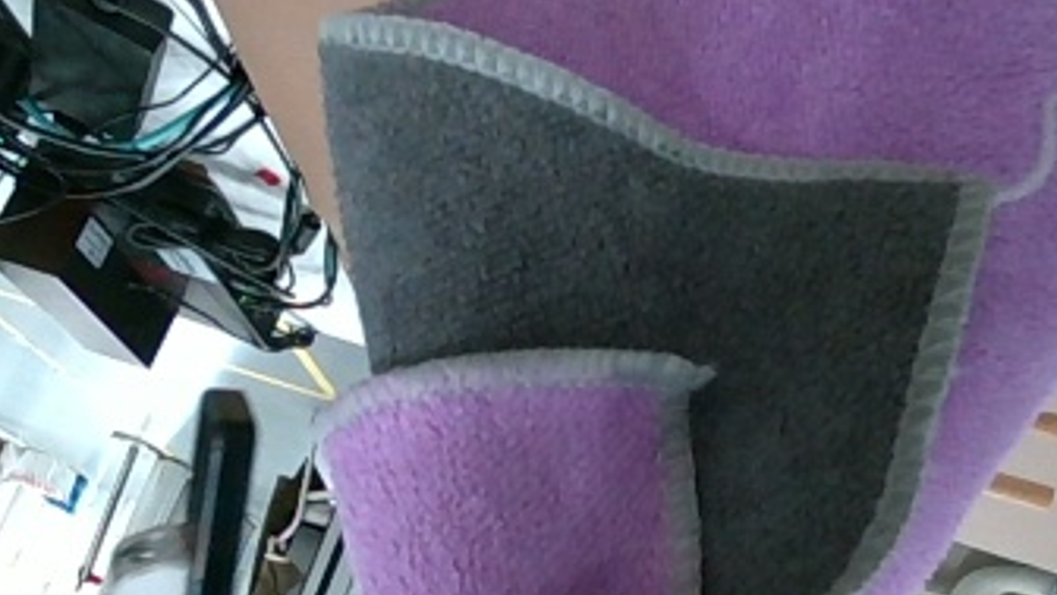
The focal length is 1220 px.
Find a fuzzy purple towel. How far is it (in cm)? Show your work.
Position in the image: (753, 190)
Edge pixels: (325, 59), (955, 530)
Size in pixels = sqrt((955 - 325)^2 + (530 - 59)^2) = 787 px
True size ≈ 11.2 cm
Depth = focal length * true size / size in pixels = 1220 * 11.2 / 787 = 17.4 cm
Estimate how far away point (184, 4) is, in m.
0.780
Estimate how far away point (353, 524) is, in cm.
16.5
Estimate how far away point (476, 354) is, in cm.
16.8
